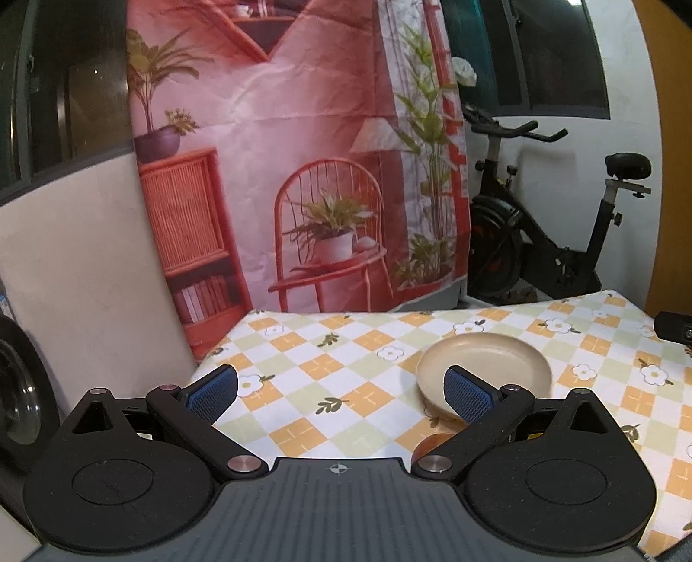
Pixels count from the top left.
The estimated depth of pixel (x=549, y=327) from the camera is 498 mm.
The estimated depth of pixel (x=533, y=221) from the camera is 1197 mm.
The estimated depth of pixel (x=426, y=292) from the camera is 1347 mm.
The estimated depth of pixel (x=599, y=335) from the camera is 437 mm.
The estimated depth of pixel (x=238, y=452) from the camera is 65 mm.
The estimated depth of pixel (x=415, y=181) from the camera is 1155 mm.
